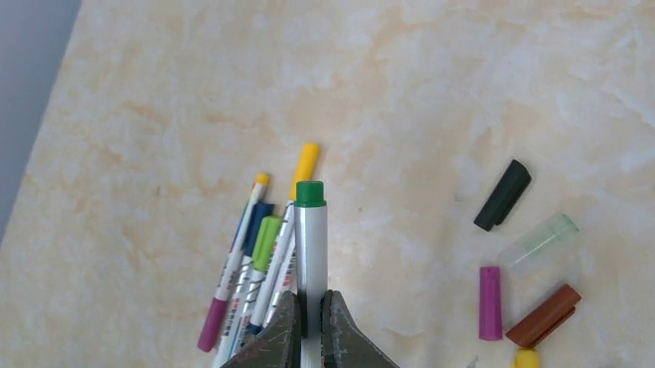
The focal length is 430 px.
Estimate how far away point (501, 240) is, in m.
0.25
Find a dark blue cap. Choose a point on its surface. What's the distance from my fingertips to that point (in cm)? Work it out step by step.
Where the fingertips would meet: pixel (316, 301), depth: about 14.9 cm
Dark blue cap: pixel (261, 209), depth: about 31.3 cm
Ahead = object depth - fingertip depth = 31.3 - 14.9 = 16.4 cm
Right of the fingertips: about -4.4 cm
Down from the fingertips: about -4.4 cm
Total distance = sqrt(ahead^2 + right^2 + down^2) = sqrt(16.4^2 + (-4.4)^2 + (-4.4)^2) = 17.5 cm
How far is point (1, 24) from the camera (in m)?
0.45
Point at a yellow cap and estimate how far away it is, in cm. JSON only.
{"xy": [308, 156], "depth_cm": 30.0}
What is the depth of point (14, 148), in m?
0.50
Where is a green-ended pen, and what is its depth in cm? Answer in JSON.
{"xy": [311, 211], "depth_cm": 13.5}
